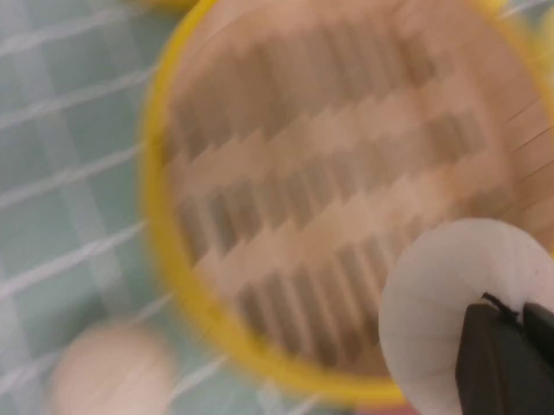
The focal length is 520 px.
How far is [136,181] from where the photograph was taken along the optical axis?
28.4 cm

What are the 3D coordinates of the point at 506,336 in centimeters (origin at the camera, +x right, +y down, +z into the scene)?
(4.3, 2.5, 9.7)

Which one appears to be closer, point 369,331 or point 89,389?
point 89,389

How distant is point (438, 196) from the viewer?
0.943 ft

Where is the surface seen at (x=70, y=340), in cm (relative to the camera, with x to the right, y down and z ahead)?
(-9.9, 6.4, 25.6)

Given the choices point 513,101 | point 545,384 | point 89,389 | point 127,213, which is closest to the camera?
point 545,384

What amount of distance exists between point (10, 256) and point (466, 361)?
9.04 inches

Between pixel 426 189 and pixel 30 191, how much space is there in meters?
0.209

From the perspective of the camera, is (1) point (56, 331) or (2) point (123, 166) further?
(2) point (123, 166)

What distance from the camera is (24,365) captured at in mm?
249

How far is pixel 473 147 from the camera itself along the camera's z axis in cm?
30.0

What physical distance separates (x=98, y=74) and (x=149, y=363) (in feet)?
0.535

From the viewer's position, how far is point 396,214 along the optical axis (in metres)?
0.279

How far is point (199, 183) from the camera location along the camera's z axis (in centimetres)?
26.1

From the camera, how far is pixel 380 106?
0.297 meters

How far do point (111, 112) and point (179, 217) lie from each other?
8.1 cm

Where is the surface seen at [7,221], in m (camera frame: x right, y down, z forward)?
(-0.133, 0.007, 0.266)

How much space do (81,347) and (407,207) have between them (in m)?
0.176

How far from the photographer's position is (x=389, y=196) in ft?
0.925

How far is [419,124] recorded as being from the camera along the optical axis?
0.980ft

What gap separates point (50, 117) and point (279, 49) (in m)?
0.128

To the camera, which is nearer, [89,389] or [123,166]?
[89,389]

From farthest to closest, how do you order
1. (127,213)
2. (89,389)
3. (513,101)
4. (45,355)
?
1. (513,101)
2. (127,213)
3. (45,355)
4. (89,389)
